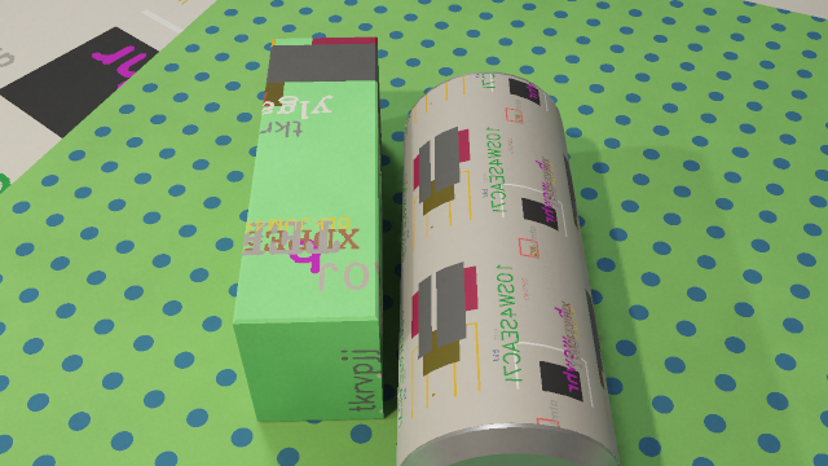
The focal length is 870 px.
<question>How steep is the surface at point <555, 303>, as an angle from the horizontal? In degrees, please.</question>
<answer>28°</answer>
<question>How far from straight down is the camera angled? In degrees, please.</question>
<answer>43°</answer>
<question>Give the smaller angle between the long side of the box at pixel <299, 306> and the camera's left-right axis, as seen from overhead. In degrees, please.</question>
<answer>88°</answer>
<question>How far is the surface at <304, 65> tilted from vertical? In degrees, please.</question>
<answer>90°</answer>
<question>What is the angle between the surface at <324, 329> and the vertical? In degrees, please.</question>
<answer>0°</answer>
